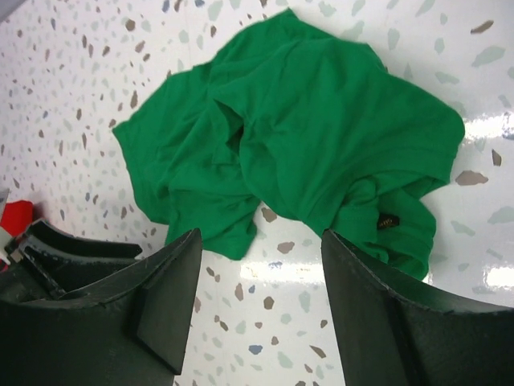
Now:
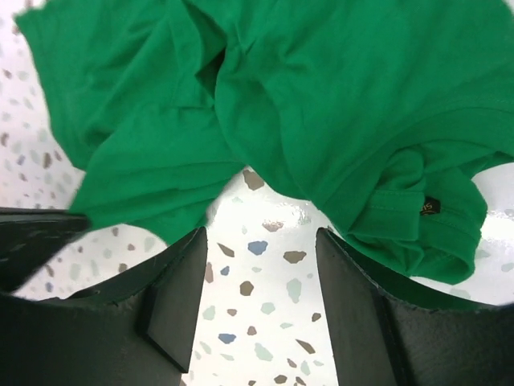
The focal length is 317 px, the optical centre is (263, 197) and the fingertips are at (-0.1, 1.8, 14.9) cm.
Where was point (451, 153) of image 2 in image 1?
[394, 181]
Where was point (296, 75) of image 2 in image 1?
[282, 137]
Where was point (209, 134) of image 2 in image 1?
[238, 181]
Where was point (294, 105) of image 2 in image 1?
[283, 155]
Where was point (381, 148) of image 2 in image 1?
[340, 178]
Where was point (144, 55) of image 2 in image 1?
[193, 133]
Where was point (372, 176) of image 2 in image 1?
[336, 198]
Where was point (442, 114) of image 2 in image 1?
[378, 154]
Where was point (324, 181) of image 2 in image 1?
[304, 202]
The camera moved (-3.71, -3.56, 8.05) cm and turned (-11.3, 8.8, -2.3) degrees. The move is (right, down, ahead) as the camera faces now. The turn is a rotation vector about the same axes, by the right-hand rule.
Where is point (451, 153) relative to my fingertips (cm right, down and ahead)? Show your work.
Same point in image 1: (394, 181)
Lens distortion: small
With the camera's turn undone = (394, 181) rotated by (11.3, -8.8, 2.3) degrees = (344, 123)
Shift in x = 344 - 451 = -107 px
Pixels from centre = 344 - 263 = 81 px
Depth = (focal length × move right - pixels from centre × move ahead) / shift = (317 × (-3.71) - 81 × 8.05) / (-107) = (-1176.07 - 652.05) / (-107) = -1828.12 / (-107) = 17.1 cm
Right of the camera ≈ 10.3 cm
Down from the camera ≈ -2.4 cm
Offset = (right, down, depth) - fingertips = (10.3, -2.4, 17.1) - (-0.1, 1.8, 14.9) = (10.4, -4.2, 2.2) cm
Between the fingers? no
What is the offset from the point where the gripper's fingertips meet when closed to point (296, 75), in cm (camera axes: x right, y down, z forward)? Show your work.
Same point in image 1: (282, 137)
Lens distortion: small
With the camera's turn undone = (282, 137) rotated by (11.3, -8.8, 2.3) degrees = (237, 68)
Shift in x = 237 - 296 = -59 px
Pixels from centre = 237 - 263 = -26 px
Depth = (focal length × move right - pixels from centre × move ahead) / shift = (317 × (-3.71) - (-26) × 8.05) / (-59) = (-1176.07 - (-209.3)) / (-59) = -966.77 / (-59) = 16.4 cm
Right of the camera = (x - centre x) × depth / focal length = (296 - 263) × 16.4 / 317 = 1.7 cm
Down from the camera = (y - centre y) × depth / focal length = (75 - 197) × 16.4 / 317 = -6.3 cm
Offset = (right, down, depth) - fingertips = (1.7, -6.3, 16.4) - (-0.1, 1.8, 14.9) = (1.8, -8.1, 1.5) cm
Between the fingers? no
